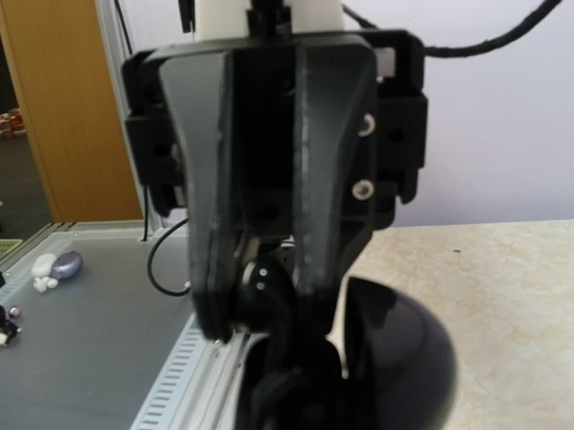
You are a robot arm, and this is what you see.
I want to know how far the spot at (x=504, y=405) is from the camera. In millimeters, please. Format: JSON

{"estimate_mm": 380}

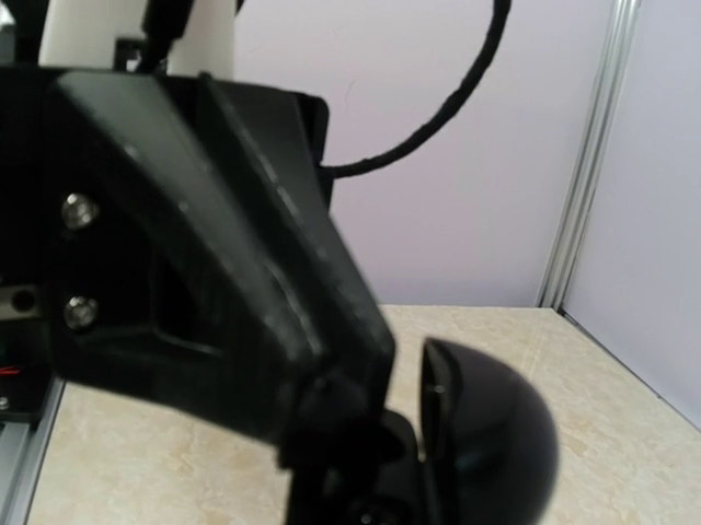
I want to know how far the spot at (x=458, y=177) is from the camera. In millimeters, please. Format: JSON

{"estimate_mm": 829}

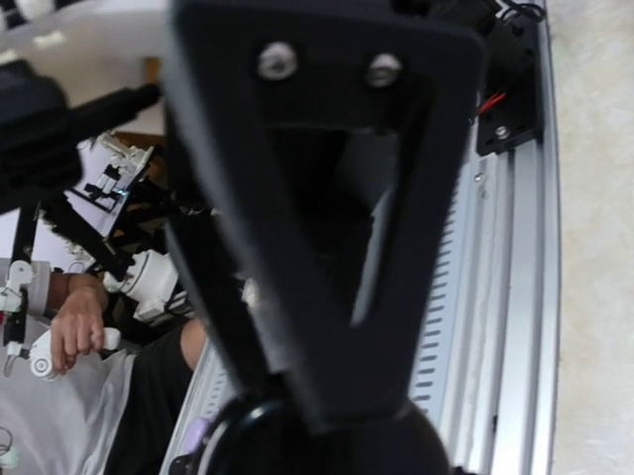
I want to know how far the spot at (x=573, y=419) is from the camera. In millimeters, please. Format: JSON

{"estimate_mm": 271}

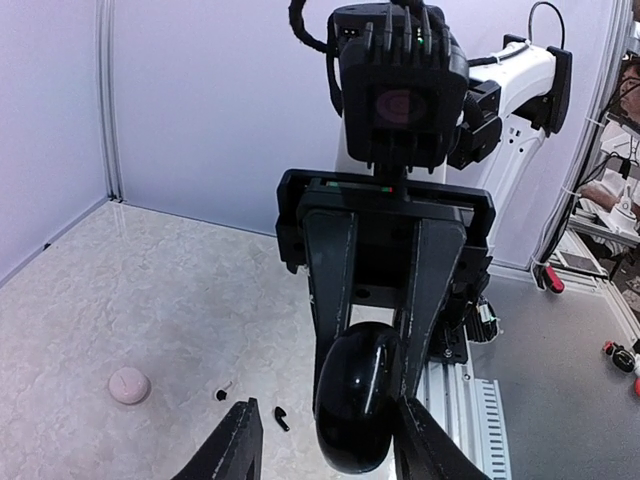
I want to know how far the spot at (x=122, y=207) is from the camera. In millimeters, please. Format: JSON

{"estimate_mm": 716}

